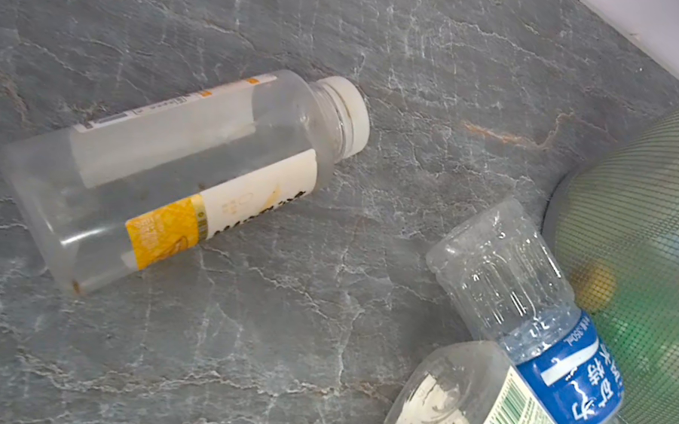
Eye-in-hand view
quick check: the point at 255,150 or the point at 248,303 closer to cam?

The point at 255,150

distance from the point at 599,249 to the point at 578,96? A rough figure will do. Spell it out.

Seventeen centimetres

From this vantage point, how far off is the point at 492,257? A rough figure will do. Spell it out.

Twenty-six centimetres

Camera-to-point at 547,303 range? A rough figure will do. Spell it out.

Twenty-six centimetres

